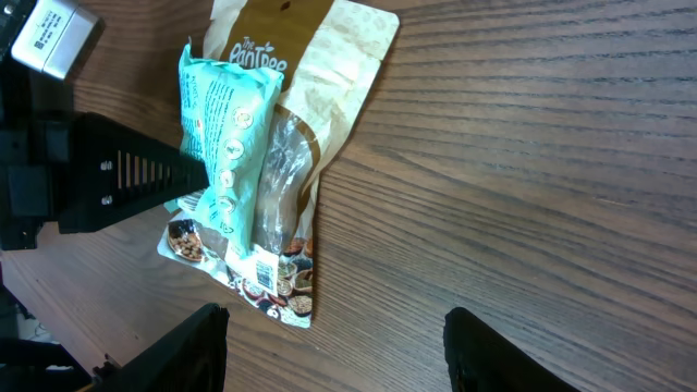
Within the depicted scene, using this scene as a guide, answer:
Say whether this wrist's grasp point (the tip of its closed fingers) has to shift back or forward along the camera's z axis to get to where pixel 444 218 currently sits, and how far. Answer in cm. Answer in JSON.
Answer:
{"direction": "forward", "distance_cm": 11.0}

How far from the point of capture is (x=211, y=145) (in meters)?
0.225

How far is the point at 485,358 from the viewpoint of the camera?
0.070m

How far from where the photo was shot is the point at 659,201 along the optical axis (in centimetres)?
15.3

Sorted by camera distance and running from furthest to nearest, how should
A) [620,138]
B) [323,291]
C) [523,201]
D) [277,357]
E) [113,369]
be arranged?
[113,369] > [277,357] > [323,291] > [523,201] > [620,138]

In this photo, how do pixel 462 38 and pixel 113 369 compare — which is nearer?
pixel 462 38

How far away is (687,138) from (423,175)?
0.115m

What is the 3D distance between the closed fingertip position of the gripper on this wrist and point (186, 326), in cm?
3.9

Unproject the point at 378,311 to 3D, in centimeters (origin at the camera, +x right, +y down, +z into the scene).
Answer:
(2.2, 7.9, 23.8)

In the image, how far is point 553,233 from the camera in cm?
17.6

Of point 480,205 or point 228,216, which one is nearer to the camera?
point 480,205

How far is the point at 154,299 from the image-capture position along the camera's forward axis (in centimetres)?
39.2

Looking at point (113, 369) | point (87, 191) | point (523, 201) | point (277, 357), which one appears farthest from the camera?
point (113, 369)

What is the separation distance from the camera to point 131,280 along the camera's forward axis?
412 mm

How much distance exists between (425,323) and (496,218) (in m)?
0.081

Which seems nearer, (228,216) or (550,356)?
(550,356)

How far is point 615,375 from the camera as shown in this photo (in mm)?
171

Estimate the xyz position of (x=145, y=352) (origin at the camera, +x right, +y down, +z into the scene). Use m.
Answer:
(-0.039, 0.030, 0.068)

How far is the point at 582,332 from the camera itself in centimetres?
17.5

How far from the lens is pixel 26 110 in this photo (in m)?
0.193

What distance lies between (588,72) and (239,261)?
24.0 cm

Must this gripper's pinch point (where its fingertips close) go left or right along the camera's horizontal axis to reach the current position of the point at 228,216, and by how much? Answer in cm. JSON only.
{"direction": "left", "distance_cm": 7.8}

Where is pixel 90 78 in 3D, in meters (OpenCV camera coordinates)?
(-0.289, -0.131, 0.398)

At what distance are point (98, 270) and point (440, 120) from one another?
1.556ft

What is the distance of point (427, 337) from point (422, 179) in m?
0.099

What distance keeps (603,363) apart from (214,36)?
316mm

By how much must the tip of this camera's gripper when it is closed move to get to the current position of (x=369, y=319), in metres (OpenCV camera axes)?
(0.017, 0.051, 0.147)
